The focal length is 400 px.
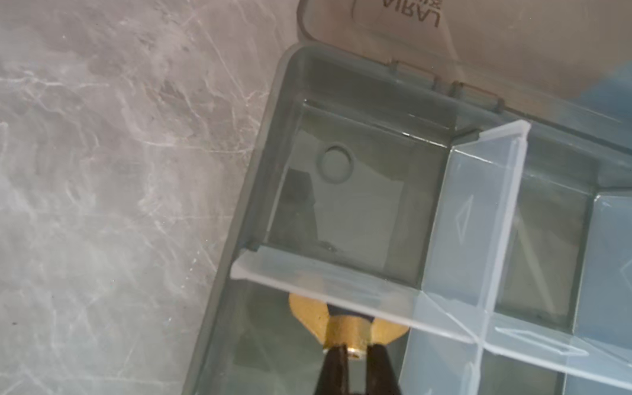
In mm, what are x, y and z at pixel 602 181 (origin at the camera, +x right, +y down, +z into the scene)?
(122, -7, 158)

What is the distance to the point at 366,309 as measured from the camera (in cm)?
11.4

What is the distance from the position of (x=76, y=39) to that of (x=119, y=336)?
0.358ft

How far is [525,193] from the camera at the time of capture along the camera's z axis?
171mm

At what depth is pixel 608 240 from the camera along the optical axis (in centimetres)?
16.0

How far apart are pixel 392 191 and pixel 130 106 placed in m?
0.111

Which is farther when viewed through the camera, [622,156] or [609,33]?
[609,33]

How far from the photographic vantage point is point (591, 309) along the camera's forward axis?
164mm

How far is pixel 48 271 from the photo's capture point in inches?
6.46

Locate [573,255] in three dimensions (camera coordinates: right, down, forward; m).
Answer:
(0.117, 0.024, 0.174)

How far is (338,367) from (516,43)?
0.158 m

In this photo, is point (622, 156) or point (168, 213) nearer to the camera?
point (622, 156)

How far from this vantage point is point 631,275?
0.481 ft

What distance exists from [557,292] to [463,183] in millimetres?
73

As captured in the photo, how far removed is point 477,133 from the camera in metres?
0.142

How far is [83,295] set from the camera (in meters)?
0.165
